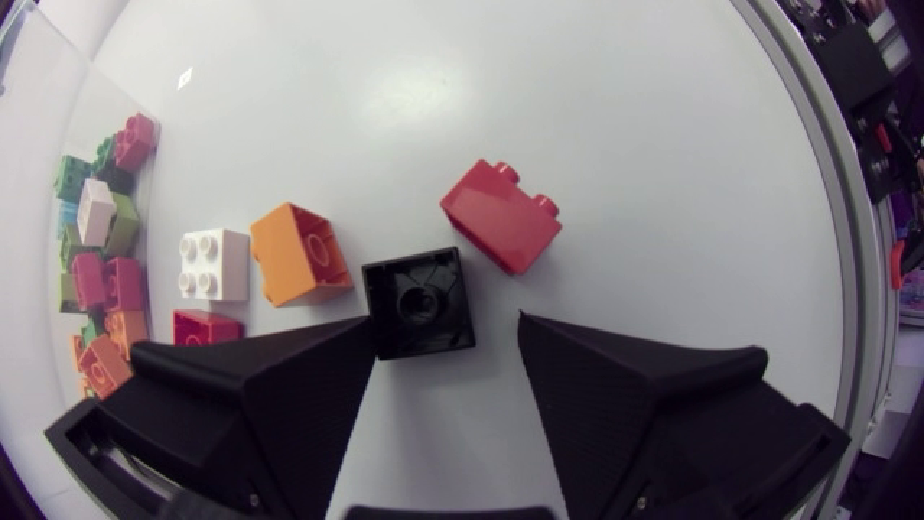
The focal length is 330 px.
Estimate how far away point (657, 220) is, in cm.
11.5
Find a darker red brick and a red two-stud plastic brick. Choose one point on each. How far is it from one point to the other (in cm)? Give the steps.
Darker red brick: at (207, 325), depth: about 11.5 cm
Red two-stud plastic brick: at (503, 217), depth: about 9.2 cm
Difference in the image plane: about 13.3 cm
Depth difference = 11.5 - 9.2 = 2.3 cm
Straight-line distance = sqrt(difference in the image plane^2 + depth difference^2) = sqrt(13.3^2 + 2.3^2) = 13.5 cm
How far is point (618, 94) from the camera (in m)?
0.125
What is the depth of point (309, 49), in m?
0.150
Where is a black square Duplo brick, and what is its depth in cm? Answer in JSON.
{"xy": [419, 289], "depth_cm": 9.7}
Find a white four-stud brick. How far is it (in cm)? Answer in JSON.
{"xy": [214, 266], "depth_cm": 11.5}
